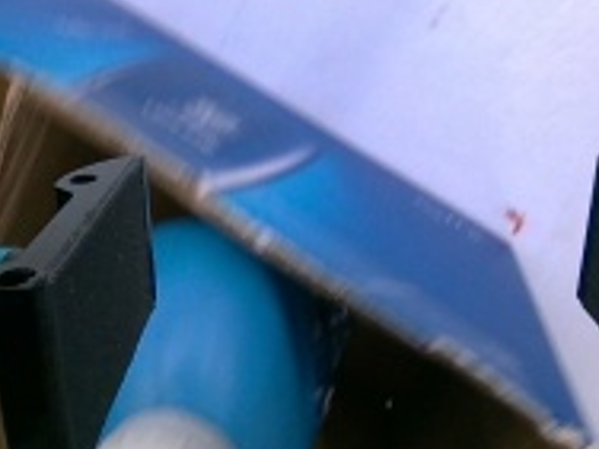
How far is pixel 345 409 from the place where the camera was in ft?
1.07

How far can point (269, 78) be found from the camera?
306 mm

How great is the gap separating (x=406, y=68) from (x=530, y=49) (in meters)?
0.05

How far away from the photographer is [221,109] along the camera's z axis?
23.2 centimetres

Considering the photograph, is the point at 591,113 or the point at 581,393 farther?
the point at 581,393

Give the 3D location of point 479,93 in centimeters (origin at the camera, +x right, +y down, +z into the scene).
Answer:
(7.8, -5.6, 29.4)

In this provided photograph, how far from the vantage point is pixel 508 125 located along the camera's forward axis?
29.6 centimetres

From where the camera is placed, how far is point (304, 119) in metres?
0.30

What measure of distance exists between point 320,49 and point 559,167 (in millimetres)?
116

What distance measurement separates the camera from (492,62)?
29.0 centimetres

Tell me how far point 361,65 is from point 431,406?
15.0cm

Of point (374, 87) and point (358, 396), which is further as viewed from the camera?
point (358, 396)

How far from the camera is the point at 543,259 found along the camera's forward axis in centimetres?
30.8

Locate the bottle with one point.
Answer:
(230,393)

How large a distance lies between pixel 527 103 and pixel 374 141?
67mm

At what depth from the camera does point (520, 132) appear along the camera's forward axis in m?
0.30

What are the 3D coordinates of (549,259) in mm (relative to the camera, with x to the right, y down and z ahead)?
(111, 15, 307)
